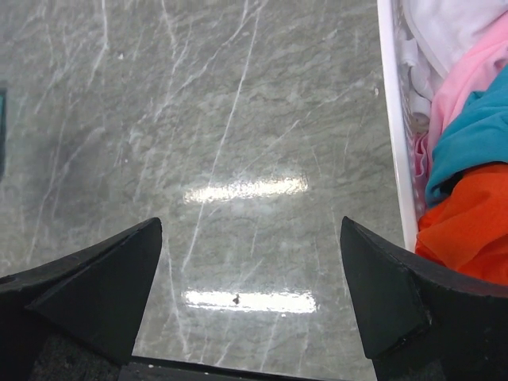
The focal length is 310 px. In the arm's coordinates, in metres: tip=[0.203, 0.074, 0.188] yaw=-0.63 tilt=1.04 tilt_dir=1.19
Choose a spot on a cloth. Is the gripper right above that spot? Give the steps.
Cloth: pixel (463, 236)
Going straight down, the gripper lands at: (327, 225)
Offset right in the image ≈ 0.097 m
Offset up in the image ≈ -0.005 m
Image right, in the arm's axes = (cos(yaw), sin(yaw)) = (cos(-0.63), sin(-0.63)) = (0.808, -0.589)
Image up, in the arm's axes = (-sin(yaw), cos(yaw)) = (0.589, 0.808)
Move = offset right × image right + offset up × image up = 0.097 × (0.808, -0.589) + (-0.005) × (0.589, 0.808) = (0.075, -0.061) m
Goal = tip + move = (0.203, 0.074) + (0.075, -0.061) = (0.278, 0.013) m
Length of the move = √(0.075² + (-0.061)²) = 0.097 m
Lined up (within 0.02 m)? 0.097 ≥ 0.02, so no
